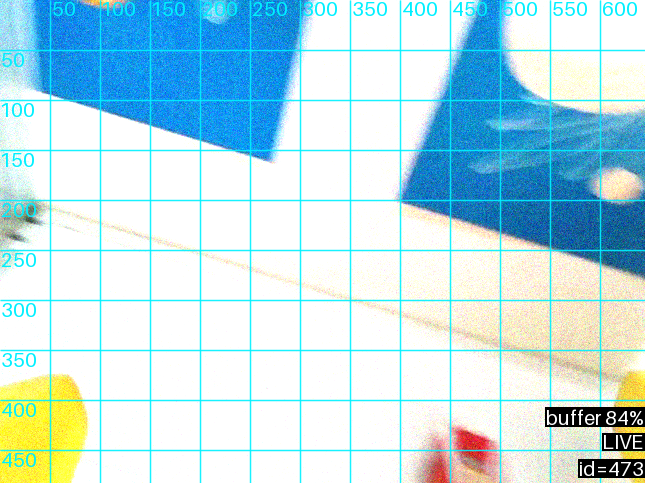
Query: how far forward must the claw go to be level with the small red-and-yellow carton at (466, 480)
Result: approx. 0.191 m
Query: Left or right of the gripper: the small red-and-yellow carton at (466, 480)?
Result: right
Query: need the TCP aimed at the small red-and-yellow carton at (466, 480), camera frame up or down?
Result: down
